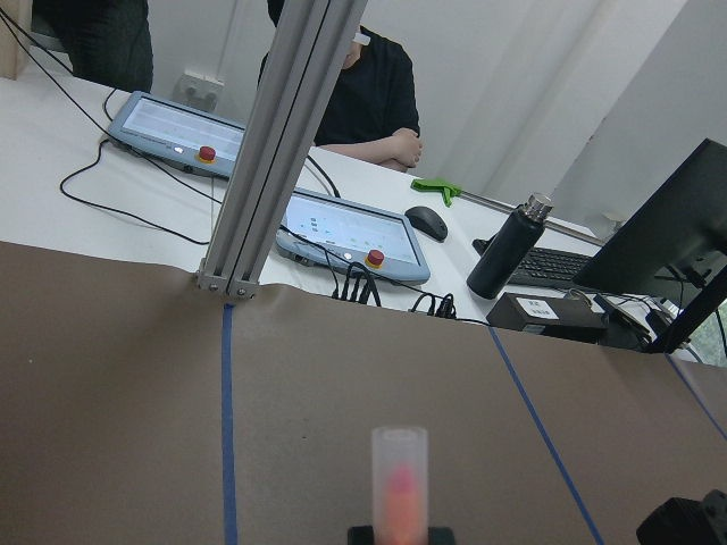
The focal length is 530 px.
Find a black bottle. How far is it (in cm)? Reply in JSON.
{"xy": [524, 227], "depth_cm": 98.7}
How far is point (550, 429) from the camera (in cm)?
67.2
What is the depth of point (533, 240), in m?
1.001
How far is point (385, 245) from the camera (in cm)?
101.5
